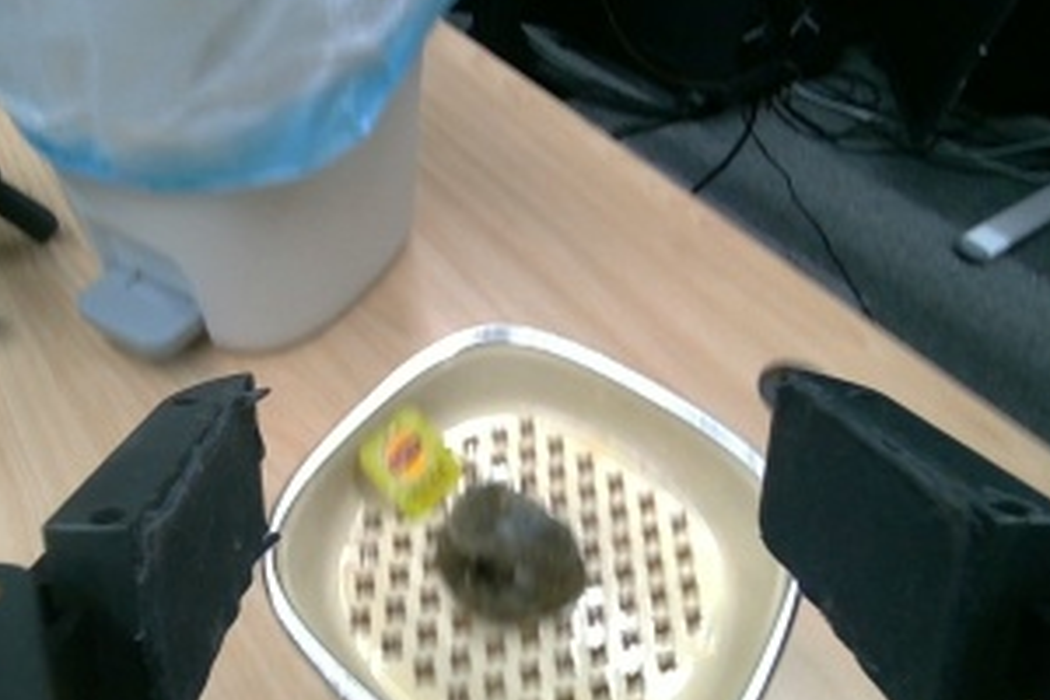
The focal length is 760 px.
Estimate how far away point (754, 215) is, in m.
1.59
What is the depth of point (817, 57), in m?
1.91
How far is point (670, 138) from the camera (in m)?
1.76
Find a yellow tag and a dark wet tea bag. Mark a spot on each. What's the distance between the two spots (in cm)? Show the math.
Yellow tag: at (411, 460), depth: about 25.3 cm
Dark wet tea bag: at (509, 547), depth: about 24.2 cm
Offset in the image plane: about 4.1 cm
Depth offset = 25.3 - 24.2 = 1.1 cm
Straight-line distance = sqrt(offset in the image plane^2 + depth offset^2) = sqrt(4.1^2 + 1.1^2) = 4.2 cm
